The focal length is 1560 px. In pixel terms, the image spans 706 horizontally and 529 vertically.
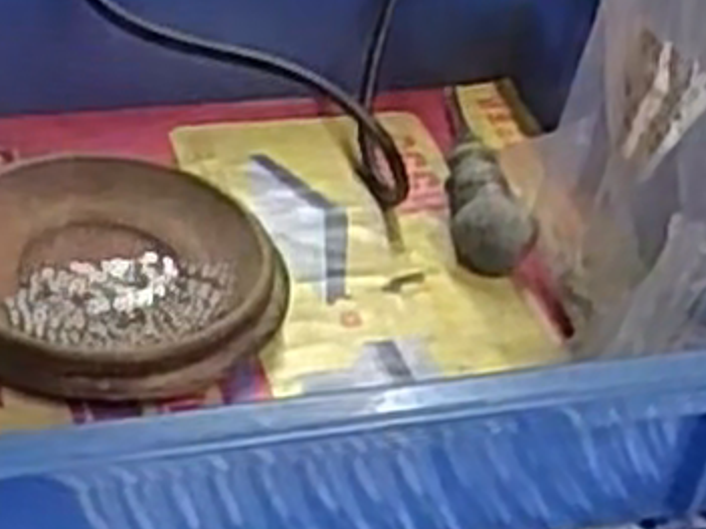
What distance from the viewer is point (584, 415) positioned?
42.6 cm

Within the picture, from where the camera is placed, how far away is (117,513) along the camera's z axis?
0.409 metres

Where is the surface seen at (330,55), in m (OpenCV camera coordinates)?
(-0.009, -0.086, 0.642)

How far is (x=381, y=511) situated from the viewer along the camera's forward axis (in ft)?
1.504

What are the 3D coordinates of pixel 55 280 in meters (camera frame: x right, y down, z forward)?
(-0.100, 0.005, 0.516)

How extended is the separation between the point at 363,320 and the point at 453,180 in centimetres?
8.2

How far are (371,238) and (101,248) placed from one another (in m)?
0.109

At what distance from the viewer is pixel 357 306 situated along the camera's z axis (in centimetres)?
55.3

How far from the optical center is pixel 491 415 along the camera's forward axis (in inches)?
16.53

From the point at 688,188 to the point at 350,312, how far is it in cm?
12.3

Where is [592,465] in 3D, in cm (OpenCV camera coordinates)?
(7.2, 6.1, 47.7)

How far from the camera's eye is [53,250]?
529 millimetres

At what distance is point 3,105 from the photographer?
2.013ft

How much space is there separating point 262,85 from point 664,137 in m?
0.161

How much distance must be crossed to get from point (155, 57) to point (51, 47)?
42mm

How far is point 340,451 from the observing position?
1.351 ft

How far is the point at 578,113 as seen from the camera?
1.939 ft
